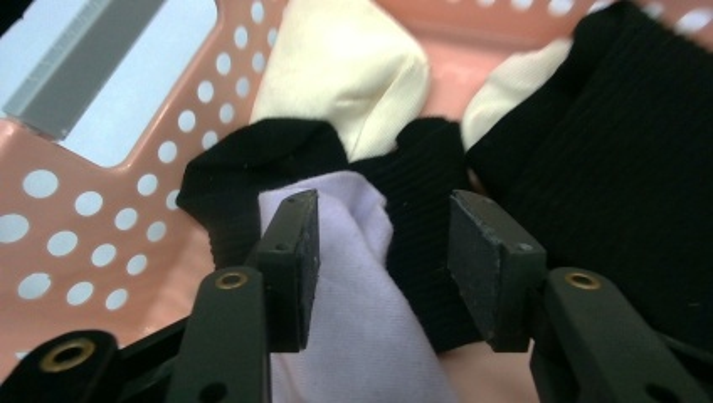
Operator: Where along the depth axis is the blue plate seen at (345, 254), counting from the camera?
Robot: No blue plate in this image
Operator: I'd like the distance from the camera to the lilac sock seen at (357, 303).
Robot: 9.7 centimeters
